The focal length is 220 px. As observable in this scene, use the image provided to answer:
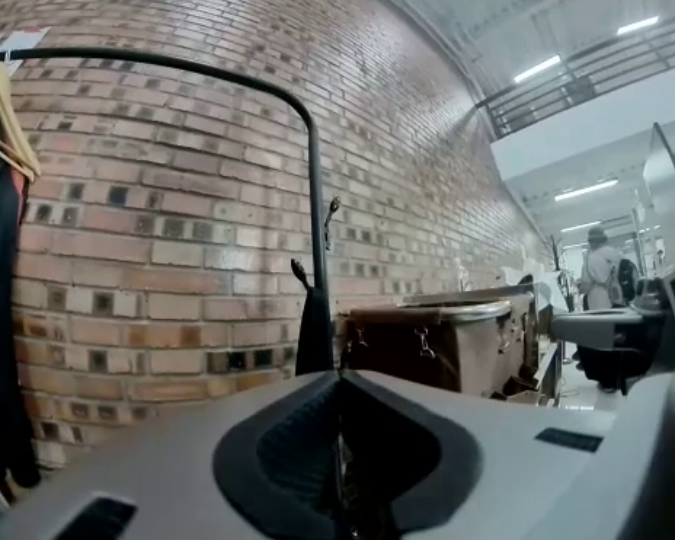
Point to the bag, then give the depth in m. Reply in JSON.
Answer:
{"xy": [432, 341], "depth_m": 0.410}

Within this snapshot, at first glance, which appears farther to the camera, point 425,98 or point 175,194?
point 425,98

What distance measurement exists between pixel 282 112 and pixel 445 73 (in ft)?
10.543

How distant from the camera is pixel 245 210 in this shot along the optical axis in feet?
1.844

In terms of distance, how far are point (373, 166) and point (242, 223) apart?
0.635 m

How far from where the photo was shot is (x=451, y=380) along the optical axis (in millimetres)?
376

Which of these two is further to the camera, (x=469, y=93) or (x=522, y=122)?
(x=469, y=93)

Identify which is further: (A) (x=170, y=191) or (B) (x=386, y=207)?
(B) (x=386, y=207)

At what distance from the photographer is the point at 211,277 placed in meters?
0.493

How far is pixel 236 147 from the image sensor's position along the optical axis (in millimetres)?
562

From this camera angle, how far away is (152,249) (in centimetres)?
41.9

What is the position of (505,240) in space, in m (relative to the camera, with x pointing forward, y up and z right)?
(2.118, 0.316, 1.898)

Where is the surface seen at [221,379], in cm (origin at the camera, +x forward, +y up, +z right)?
(47.0, -26.7, -28.0)

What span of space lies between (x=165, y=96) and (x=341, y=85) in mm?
795

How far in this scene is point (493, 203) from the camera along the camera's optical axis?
2.052 meters

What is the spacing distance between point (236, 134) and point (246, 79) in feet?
0.739

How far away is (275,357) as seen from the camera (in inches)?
21.92

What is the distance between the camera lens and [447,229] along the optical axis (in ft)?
4.012
